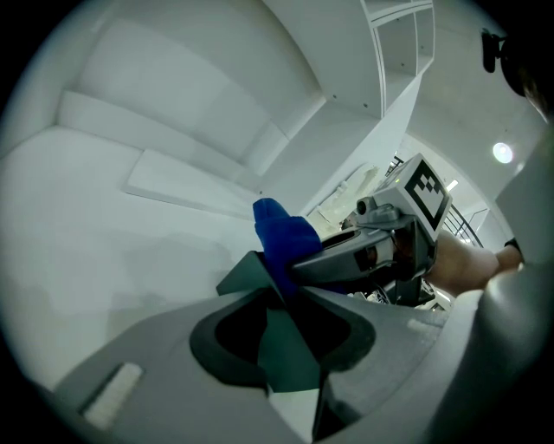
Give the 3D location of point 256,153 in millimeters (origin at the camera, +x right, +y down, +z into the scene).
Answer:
(-80, -260, 452)

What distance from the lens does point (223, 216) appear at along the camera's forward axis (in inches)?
11.02

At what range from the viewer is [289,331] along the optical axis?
96 millimetres

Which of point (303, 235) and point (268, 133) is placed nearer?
point (303, 235)

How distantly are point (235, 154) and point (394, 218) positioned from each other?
18.25 inches

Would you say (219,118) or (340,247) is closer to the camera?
(340,247)

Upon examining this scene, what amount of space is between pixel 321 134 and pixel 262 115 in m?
0.21

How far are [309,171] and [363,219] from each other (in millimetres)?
315

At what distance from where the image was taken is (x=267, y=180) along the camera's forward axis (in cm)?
51.0

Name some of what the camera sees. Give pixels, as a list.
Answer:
- dark green box [290,365]

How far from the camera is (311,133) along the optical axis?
42.2cm

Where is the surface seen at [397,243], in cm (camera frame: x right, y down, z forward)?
(11.8, 2.0, 10.1)

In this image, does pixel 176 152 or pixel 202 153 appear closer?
pixel 176 152

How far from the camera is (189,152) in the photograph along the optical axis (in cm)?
29.3

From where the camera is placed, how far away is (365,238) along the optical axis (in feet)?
0.36

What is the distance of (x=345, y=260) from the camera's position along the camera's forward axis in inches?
4.13

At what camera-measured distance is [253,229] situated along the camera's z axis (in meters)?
0.33

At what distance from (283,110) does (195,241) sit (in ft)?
1.61
